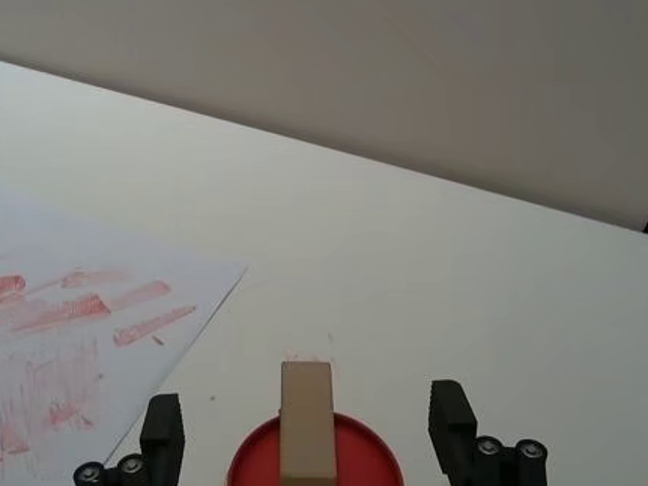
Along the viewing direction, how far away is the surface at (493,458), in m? Maybe 0.151 meters.
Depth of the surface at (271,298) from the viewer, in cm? 30.6 centimeters or so.
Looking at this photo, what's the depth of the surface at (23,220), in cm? 33.4 centimeters or so.
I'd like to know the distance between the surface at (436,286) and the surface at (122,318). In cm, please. That's roughly 16.4 centimeters.
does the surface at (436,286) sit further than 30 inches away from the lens no
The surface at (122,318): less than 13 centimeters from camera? no
